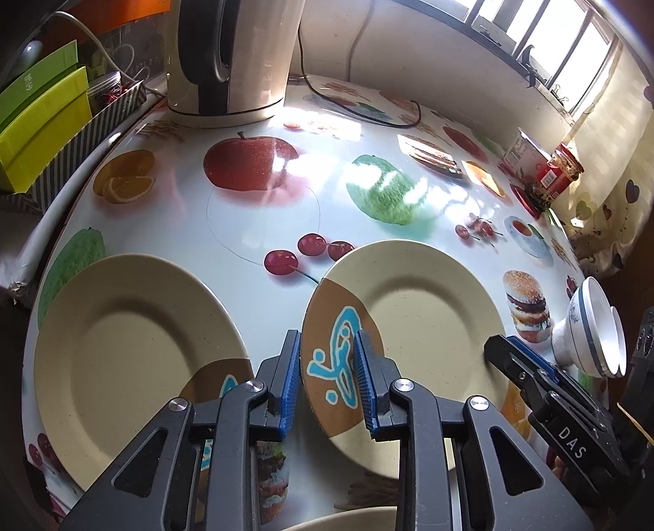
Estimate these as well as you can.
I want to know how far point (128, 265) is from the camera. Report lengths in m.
Around 0.108 m
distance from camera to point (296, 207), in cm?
Around 17.6 cm
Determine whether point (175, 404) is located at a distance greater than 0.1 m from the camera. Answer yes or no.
No
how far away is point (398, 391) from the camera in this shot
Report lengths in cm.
Around 7.3 cm
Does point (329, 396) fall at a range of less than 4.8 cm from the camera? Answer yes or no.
No
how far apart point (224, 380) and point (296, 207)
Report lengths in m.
Around 0.125 m
